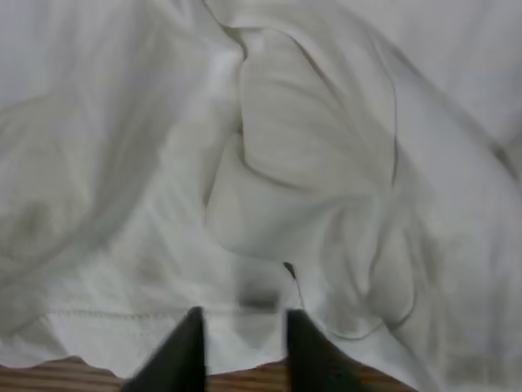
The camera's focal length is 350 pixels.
required lateral move for the rumpled hem located at column 126, row 326 = left
Gripper-view vertical move to the rumpled hem located at column 126, row 326 = down
end effector to the rumpled hem located at column 126, row 326 axial (centimeters) = 3.0
